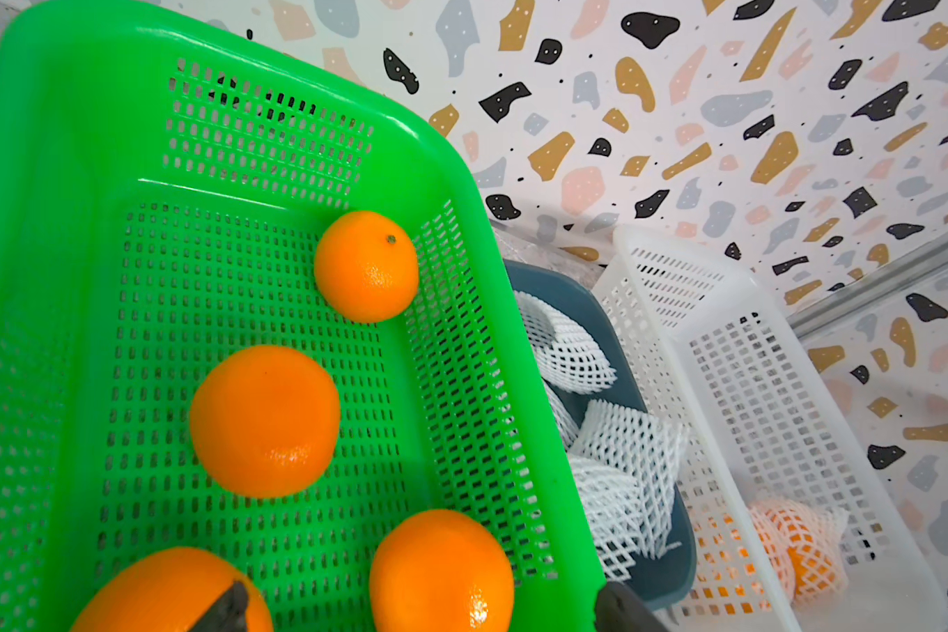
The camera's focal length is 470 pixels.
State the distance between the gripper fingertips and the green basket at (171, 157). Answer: 0.303 metres
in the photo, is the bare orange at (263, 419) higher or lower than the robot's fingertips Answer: Higher
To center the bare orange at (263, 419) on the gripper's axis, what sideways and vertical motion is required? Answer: Left: 0.073 metres / down: 0.041 metres
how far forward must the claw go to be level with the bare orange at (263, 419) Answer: 0.119 metres
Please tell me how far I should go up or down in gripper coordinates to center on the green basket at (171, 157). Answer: Up: 0.052 metres
